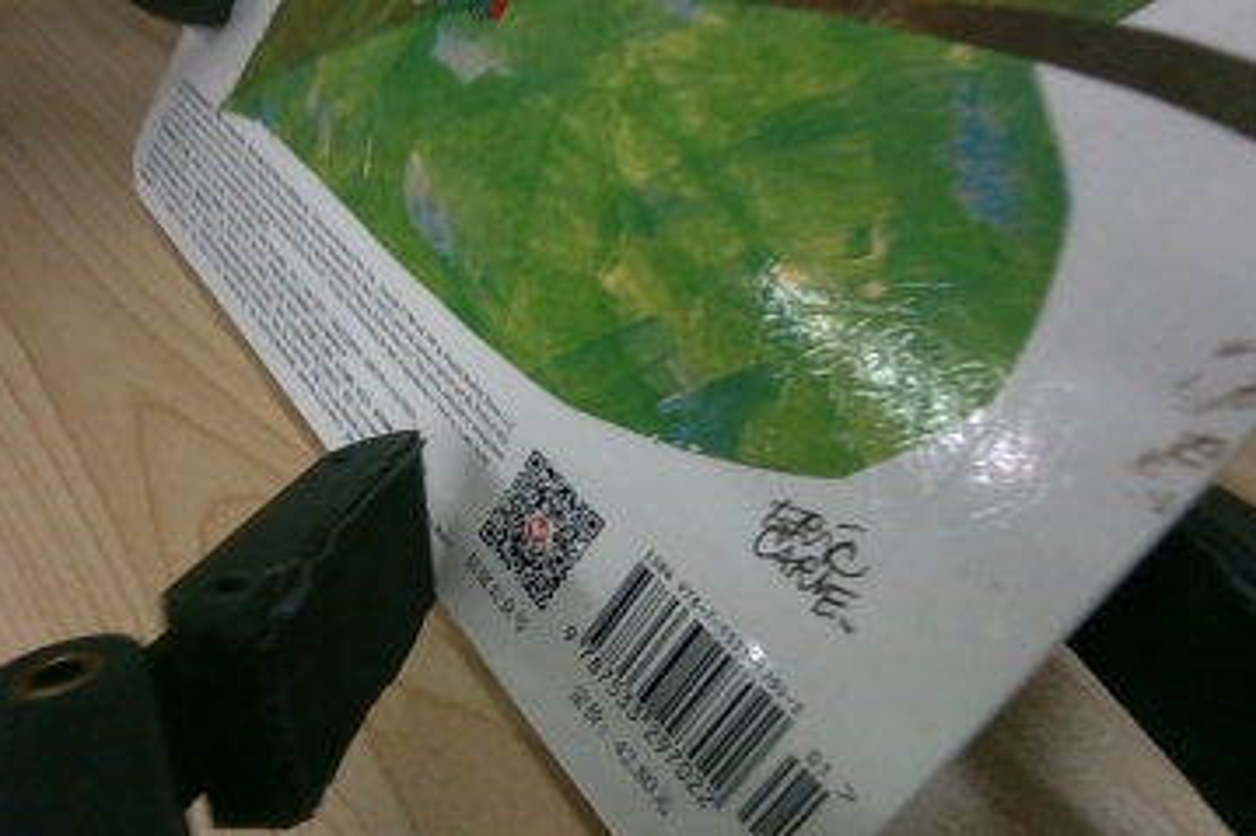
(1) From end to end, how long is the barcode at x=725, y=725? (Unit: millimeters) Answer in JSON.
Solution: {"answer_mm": 22}
